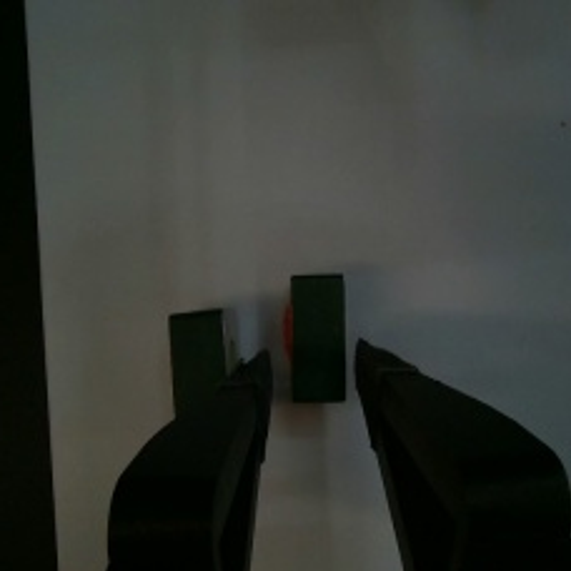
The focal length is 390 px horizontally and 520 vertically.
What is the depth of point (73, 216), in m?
0.189
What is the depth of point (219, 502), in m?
0.074
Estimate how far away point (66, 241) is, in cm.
18.9
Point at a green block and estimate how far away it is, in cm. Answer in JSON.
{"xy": [319, 359], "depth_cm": 15.7}
